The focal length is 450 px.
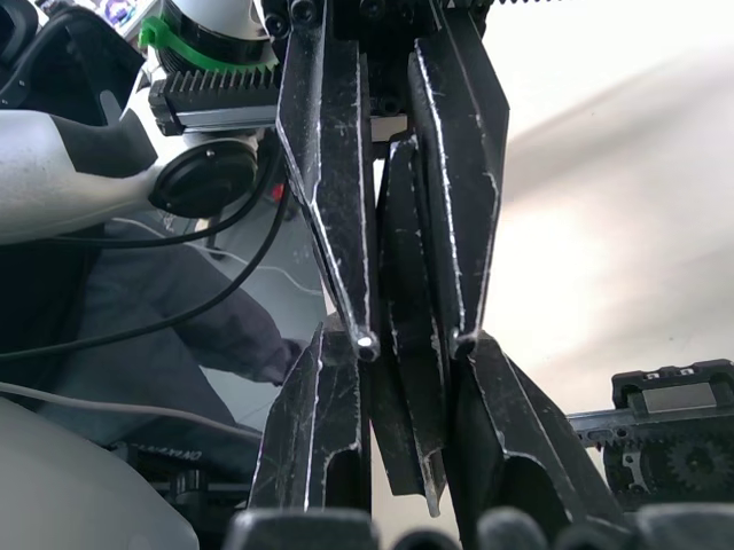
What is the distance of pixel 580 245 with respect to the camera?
25.2 cm

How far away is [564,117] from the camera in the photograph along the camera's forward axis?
30.0cm

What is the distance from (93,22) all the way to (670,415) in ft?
3.963

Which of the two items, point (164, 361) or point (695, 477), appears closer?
point (695, 477)

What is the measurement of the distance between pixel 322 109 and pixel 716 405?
146 mm

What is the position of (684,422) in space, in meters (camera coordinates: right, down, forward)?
(0.098, 0.046, 0.138)

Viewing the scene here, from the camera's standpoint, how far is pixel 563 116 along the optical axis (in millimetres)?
301

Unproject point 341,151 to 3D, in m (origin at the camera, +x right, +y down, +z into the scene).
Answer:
(-0.004, -0.020, 0.075)

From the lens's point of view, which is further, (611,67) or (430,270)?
(611,67)

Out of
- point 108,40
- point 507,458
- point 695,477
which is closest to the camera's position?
point 507,458

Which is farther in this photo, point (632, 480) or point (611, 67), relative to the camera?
point (611, 67)

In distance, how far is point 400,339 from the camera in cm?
7.3

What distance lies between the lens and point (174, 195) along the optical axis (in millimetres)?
270

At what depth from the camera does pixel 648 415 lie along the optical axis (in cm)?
14.4

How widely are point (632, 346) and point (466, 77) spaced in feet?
0.604

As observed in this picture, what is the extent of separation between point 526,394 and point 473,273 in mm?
20

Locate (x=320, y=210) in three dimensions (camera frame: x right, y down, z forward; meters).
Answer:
(-0.007, -0.010, 0.071)

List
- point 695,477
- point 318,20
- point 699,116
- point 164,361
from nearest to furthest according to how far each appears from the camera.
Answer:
point 318,20 → point 695,477 → point 699,116 → point 164,361

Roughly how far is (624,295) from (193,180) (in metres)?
0.246

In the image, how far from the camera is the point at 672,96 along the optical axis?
0.264 meters

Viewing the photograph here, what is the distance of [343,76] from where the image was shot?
0.082m

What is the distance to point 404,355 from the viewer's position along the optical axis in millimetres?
73

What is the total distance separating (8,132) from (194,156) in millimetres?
93
